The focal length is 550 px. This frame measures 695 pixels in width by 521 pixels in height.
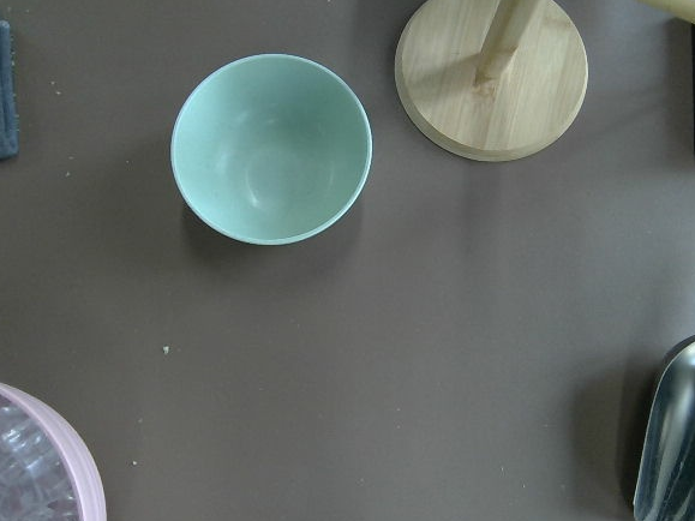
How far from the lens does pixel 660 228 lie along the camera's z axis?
417 millimetres

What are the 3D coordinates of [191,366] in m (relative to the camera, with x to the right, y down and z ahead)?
(-0.113, 0.077, 0.404)

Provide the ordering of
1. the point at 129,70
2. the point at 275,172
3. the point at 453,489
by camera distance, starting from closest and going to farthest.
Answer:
the point at 453,489, the point at 275,172, the point at 129,70

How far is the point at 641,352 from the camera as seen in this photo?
1.314 feet

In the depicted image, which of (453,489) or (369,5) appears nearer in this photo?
(453,489)

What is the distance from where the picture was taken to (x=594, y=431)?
391 millimetres

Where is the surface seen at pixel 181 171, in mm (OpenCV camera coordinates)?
(-111, -60, 374)

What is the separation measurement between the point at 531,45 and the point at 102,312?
15.15 inches

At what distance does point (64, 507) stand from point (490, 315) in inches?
11.80

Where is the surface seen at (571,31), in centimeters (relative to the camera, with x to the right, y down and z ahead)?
(17.7, -18.0, 43.5)

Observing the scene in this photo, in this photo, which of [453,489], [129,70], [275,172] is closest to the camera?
[453,489]

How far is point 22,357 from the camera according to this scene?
0.407 m

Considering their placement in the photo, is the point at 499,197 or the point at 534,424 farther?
the point at 499,197

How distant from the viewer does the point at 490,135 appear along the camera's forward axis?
420 mm

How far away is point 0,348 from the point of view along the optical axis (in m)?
0.409

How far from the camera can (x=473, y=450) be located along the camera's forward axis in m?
0.391

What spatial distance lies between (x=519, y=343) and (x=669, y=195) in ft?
0.542

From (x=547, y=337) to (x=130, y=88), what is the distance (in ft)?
1.231

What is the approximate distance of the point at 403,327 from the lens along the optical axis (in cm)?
40.7

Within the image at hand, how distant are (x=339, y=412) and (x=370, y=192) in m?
0.165

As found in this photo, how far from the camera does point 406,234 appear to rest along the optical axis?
419 millimetres

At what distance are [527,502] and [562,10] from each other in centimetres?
37.4

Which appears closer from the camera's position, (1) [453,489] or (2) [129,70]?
(1) [453,489]
